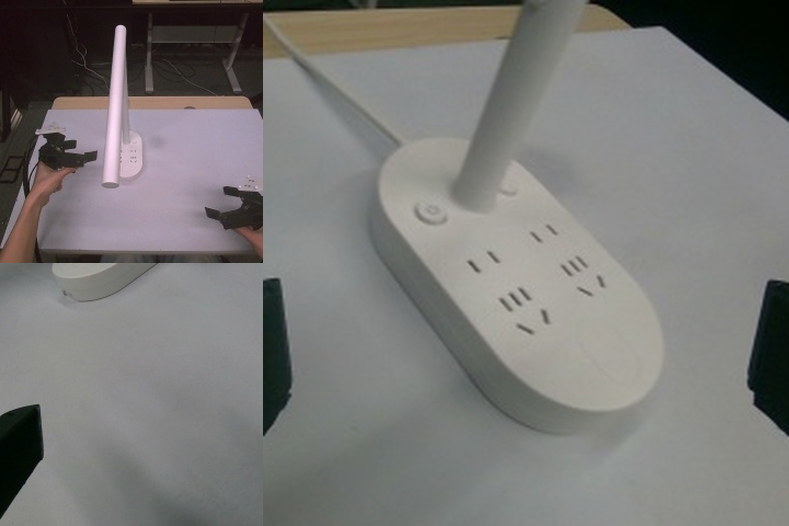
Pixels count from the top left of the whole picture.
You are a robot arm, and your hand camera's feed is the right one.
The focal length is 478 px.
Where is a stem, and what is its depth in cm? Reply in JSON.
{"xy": [509, 108], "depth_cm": 20.0}
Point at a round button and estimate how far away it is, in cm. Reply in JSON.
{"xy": [433, 211], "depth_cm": 23.4}
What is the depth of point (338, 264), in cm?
23.8
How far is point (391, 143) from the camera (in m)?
0.306
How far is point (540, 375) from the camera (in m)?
0.200
